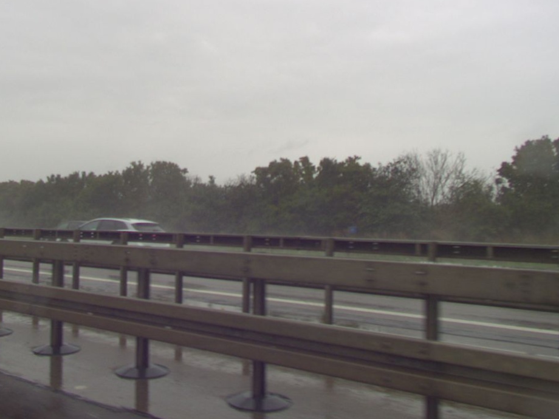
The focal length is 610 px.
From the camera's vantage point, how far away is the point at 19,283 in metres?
12.3

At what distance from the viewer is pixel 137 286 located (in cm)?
1200

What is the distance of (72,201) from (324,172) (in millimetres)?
21375

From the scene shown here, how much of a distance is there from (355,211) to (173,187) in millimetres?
12804

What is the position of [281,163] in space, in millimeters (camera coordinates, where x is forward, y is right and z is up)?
(33068, 50, 2454)

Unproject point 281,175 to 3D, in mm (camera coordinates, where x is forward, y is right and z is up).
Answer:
(32997, 40, 1769)

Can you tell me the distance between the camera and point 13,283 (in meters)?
12.0

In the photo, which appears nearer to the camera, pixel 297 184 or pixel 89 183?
pixel 297 184

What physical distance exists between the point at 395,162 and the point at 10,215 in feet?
112

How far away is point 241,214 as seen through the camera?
35.5 m

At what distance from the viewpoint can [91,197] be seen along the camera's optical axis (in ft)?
140

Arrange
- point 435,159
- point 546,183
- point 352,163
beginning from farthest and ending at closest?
point 352,163
point 435,159
point 546,183

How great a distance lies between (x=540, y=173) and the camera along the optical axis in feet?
94.6

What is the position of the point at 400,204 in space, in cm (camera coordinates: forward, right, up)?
(3004, 568, 22)

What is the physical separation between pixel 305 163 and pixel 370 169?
3473 mm

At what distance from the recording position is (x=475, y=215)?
28218 mm

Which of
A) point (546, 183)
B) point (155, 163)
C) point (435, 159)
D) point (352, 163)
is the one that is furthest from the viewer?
point (155, 163)

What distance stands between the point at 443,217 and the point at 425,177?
4.07m

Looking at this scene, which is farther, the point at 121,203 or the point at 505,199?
the point at 121,203

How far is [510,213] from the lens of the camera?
27.2 m

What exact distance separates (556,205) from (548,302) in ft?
85.7

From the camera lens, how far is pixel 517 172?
29931 mm
